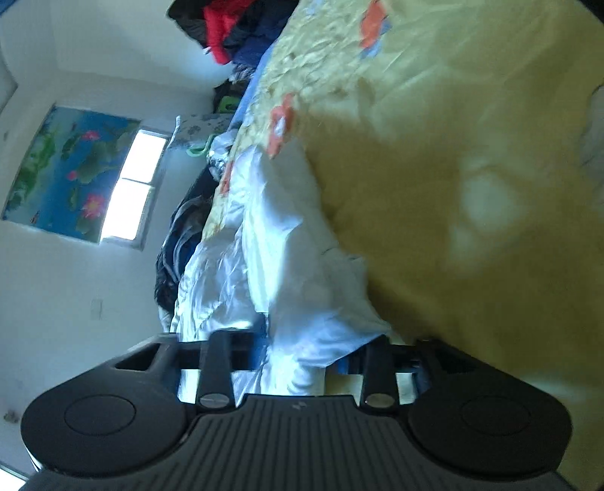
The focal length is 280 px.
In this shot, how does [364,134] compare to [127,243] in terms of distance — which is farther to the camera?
[127,243]

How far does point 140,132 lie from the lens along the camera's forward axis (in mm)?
2189

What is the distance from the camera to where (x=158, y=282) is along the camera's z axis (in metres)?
1.12

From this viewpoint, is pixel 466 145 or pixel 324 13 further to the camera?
pixel 324 13

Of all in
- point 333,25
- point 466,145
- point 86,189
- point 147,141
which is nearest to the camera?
point 466,145

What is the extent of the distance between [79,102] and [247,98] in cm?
258.3

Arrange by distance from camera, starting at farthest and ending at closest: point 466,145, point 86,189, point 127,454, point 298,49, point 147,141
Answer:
1. point 147,141
2. point 86,189
3. point 298,49
4. point 466,145
5. point 127,454

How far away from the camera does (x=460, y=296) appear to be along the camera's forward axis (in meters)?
0.10

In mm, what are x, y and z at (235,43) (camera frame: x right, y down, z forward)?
(-338, -1133, 1174)

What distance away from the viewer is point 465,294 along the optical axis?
0.305ft

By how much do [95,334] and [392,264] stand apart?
2.42m

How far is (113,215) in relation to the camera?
6.594 feet

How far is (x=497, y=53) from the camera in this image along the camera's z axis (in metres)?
0.08

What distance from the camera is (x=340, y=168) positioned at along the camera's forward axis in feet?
0.61

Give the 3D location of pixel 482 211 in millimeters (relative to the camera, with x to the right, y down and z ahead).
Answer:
(69, -16, 88)

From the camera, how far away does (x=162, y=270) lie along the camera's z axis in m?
1.08

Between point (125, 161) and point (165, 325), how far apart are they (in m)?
1.76

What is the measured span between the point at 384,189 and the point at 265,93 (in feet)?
1.45

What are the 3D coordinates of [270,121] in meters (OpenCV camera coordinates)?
(-0.041, -0.195, 0.381)

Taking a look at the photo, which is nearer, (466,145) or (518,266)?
(518,266)

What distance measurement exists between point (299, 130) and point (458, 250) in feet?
0.73

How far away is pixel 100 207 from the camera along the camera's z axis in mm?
1917

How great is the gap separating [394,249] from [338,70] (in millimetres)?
180
